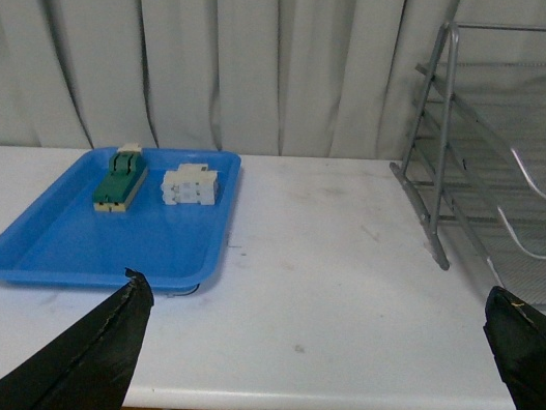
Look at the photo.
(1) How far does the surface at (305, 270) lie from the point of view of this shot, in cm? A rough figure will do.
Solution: 50 cm
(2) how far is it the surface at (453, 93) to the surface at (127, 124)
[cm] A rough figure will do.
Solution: 53 cm
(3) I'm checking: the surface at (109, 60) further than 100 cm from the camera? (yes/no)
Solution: no
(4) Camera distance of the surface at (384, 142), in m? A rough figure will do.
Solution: 0.73 m
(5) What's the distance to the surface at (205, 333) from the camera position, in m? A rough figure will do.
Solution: 0.42 m
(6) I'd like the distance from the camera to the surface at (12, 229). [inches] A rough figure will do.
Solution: 20 in
